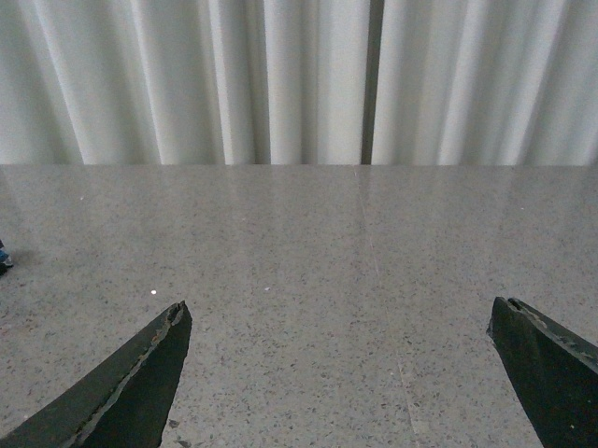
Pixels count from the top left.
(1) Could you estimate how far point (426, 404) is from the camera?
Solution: 25.4 cm
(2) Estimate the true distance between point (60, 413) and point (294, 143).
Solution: 63.3 cm
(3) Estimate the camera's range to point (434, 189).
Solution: 56.1 cm
